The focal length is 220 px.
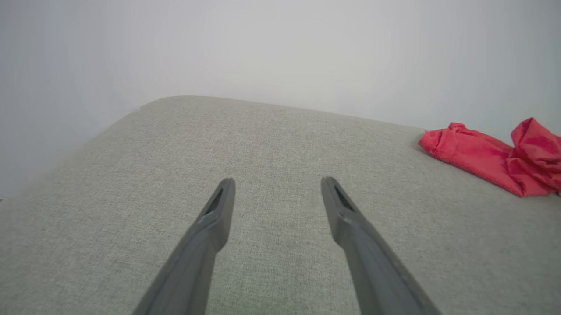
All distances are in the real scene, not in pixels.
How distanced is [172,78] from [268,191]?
0.476 metres

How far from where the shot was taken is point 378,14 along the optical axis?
1.392ft

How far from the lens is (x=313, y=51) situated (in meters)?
0.477

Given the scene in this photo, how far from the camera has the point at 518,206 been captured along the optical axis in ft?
0.752

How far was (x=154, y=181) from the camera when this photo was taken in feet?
0.754

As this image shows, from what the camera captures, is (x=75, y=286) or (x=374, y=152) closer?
(x=75, y=286)

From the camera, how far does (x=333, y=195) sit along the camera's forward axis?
9.0 cm

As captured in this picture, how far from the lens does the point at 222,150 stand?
278 millimetres

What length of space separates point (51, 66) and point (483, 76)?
1058 millimetres

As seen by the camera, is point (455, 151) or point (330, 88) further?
point (330, 88)

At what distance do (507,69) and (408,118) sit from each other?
22.3cm

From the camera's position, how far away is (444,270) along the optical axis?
0.169 metres

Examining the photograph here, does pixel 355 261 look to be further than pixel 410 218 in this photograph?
No

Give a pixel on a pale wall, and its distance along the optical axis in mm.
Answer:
(281, 52), 486 mm

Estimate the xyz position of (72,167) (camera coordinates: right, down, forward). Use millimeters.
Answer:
(-249, 19, 251)

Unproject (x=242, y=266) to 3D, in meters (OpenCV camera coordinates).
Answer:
(-0.029, 0.088, 0.165)

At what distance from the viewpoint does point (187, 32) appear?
0.481 m

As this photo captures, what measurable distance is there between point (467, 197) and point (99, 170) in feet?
1.377
